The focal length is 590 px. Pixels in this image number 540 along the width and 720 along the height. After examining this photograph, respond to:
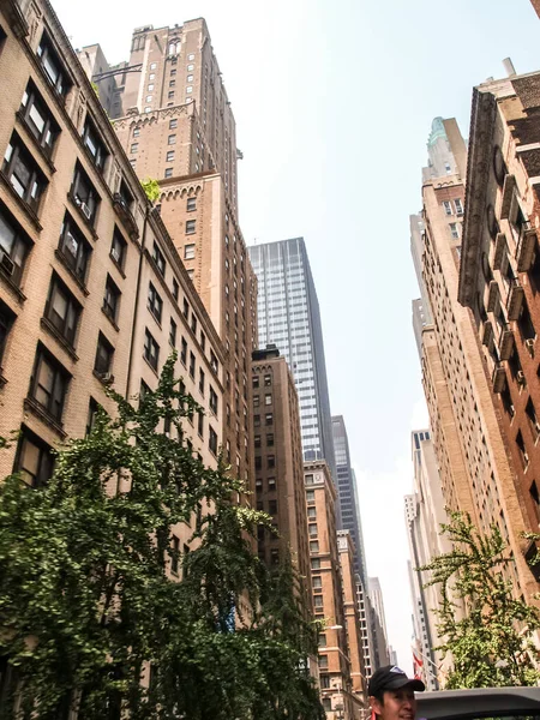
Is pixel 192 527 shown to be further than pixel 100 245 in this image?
Yes

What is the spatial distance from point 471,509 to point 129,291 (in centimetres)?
5260

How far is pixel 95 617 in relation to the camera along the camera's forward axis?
36.1 ft

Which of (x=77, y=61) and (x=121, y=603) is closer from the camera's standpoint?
(x=121, y=603)

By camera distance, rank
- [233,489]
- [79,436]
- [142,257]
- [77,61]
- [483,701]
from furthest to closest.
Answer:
[142,257] > [77,61] > [79,436] > [233,489] > [483,701]

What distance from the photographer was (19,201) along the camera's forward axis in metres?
20.5

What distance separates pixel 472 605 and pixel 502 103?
23.6 meters

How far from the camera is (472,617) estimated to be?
23094 mm

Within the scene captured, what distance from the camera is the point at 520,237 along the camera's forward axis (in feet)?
84.0

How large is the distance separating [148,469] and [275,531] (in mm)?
7291

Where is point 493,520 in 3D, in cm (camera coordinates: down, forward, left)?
(1351, 5012, -1887)

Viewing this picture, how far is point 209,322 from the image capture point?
45281 millimetres

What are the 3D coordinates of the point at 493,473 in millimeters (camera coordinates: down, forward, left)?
(8654, 45375, -17079)

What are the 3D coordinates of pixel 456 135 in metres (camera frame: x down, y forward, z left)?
(-19.41, 51.28, -16.09)

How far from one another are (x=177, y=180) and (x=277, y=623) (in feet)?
193

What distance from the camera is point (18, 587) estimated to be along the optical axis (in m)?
9.76

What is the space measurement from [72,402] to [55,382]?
1.01 m

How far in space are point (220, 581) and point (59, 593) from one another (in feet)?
20.7

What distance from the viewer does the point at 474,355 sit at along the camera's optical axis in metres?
50.3

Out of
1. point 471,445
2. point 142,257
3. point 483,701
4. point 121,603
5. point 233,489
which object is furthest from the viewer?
point 471,445

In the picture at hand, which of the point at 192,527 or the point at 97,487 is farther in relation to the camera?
the point at 192,527

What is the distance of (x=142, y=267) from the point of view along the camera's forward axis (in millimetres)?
32156

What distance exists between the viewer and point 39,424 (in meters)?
19.6
